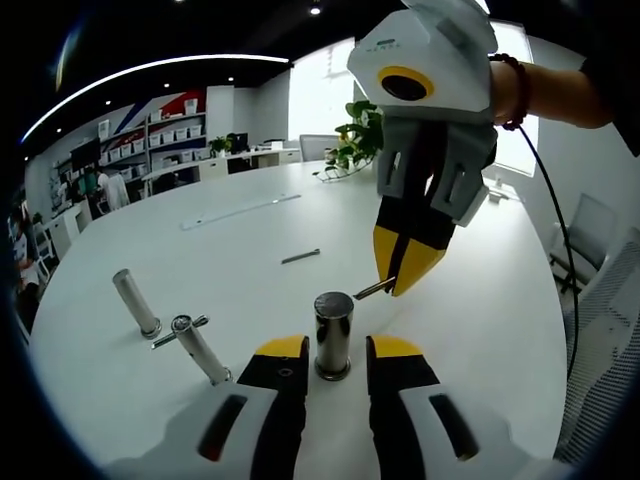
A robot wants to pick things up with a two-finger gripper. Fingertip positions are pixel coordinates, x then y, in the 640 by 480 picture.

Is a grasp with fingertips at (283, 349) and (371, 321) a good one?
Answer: Yes

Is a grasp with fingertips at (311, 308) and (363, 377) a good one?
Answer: Yes

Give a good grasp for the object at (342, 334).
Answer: [[297, 338], [365, 341]]

